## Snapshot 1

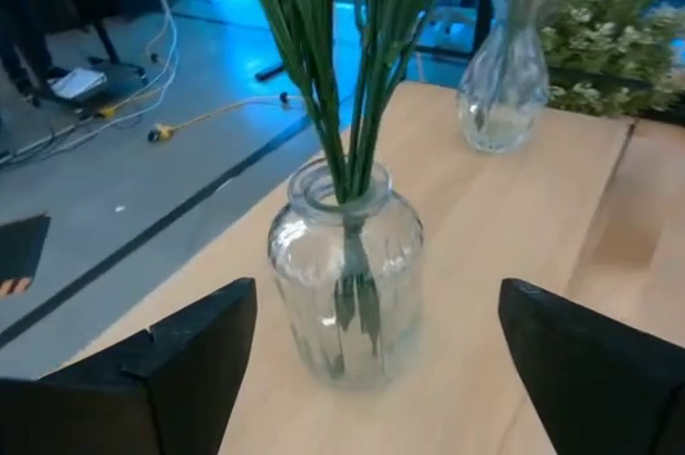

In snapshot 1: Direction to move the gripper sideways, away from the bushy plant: left.
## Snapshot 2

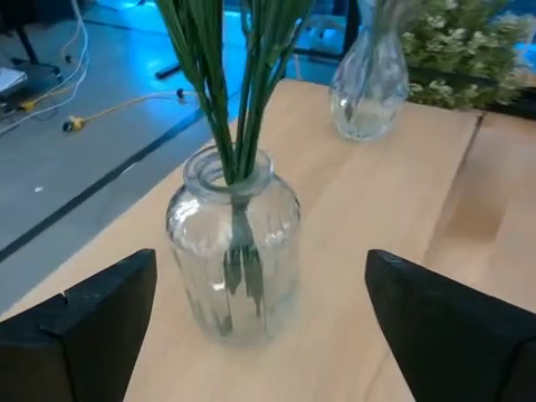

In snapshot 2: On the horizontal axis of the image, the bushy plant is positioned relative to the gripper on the right.
